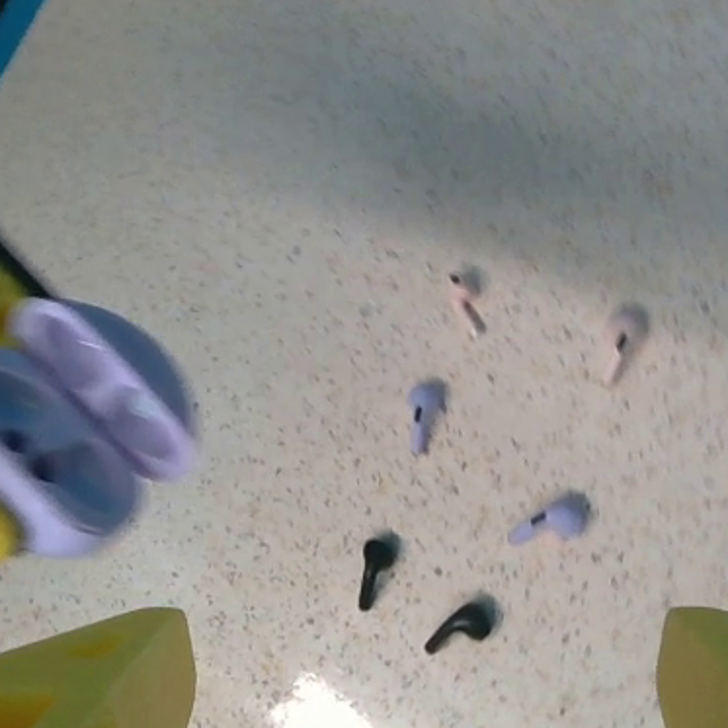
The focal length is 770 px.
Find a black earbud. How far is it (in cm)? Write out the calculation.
Position in the image: (473, 617)
Edge pixels: (435, 631), (492, 617)
Span in pixels = sqrt((492 - 435)^2 + (631 - 617)^2) = 59 px
Physical span ≈ 2.5 cm
Distance = focal length * physical span / span in pixels = 770 * 2.5 / 59 = 32.6 cm
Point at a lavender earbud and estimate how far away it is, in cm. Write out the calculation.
Position in the image: (563, 518)
Edge pixels: (514, 543), (588, 507)
Span in pixels = sqrt((588 - 514)^2 + (543 - 507)^2) = 82 px
Physical span ≈ 3.4 cm
Distance = focal length * physical span / span in pixels = 770 * 3.4 / 82 = 31.9 cm
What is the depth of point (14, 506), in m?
0.15
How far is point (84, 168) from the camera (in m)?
0.55
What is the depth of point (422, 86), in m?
0.42
